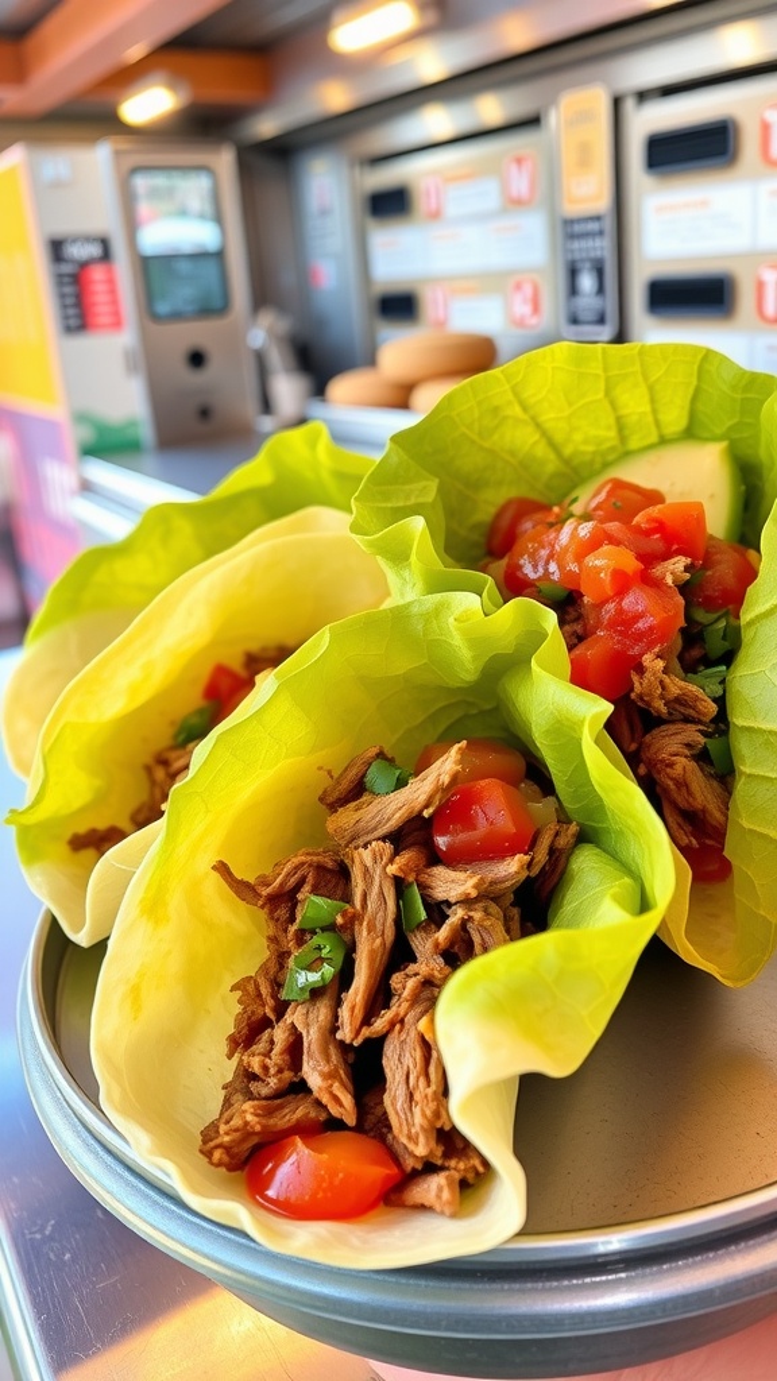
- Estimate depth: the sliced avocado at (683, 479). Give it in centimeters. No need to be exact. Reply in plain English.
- Along the camera's viewing axis, the sliced avocado at (683, 479) is 46 cm out.
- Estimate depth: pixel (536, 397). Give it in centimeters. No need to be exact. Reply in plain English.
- Along the camera's viewing axis, pixel (536, 397) is 48 cm out.
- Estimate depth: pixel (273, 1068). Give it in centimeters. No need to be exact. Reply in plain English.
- Along the camera's viewing axis, pixel (273, 1068) is 37 cm out.
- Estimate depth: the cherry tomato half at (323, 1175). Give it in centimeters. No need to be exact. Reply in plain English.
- Along the camera's viewing axis, the cherry tomato half at (323, 1175) is 35 cm out.
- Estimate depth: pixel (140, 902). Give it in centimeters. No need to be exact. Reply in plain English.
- Along the camera's viewing axis, pixel (140, 902) is 40 cm out.
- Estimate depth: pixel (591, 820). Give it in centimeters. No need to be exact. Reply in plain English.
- Along the camera's viewing axis, pixel (591, 820) is 39 cm out.
